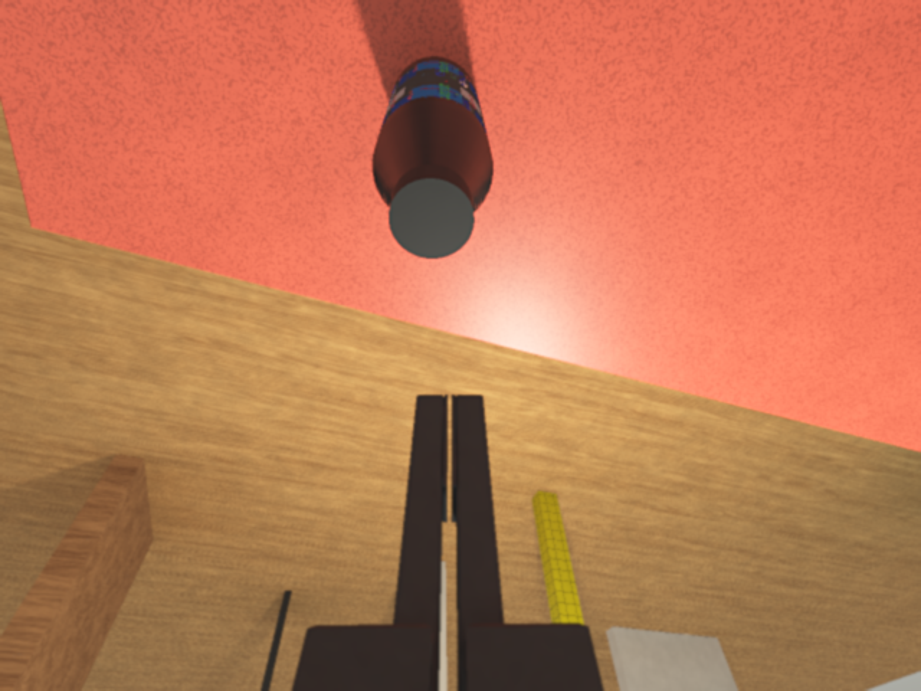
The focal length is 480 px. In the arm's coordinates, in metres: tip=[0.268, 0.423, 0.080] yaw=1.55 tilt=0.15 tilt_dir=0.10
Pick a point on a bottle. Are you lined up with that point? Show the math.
Bottle: pixel (433, 151)
Going straight down, the gripper lands at: (446, 255)
Offset right in the image ~ -0.005 m
Offset up in the image ~ 0.029 m
Image right, in the arm's axes = (cos(yaw), sin(yaw)) = (cos(1.55), sin(1.55)) = (0.021, 1.000)
Image up, in the arm's axes = (-sin(yaw), cos(yaw)) = (-1.000, 0.021)
Move = offset right * image right + offset up * image up = -0.005 * (0.021, 1.000) + 0.029 * (-1.000, 0.021) = (-0.029, -0.004) m
Goal = tip + move = (0.268, 0.423) + (-0.029, -0.004) = (0.239, 0.419) m
Length of the move = sqrt((-0.029)**2 + (-0.004)**2) = 0.029 m
Lined up (within 0.02 m)? 0.029 >= 0.02, so no
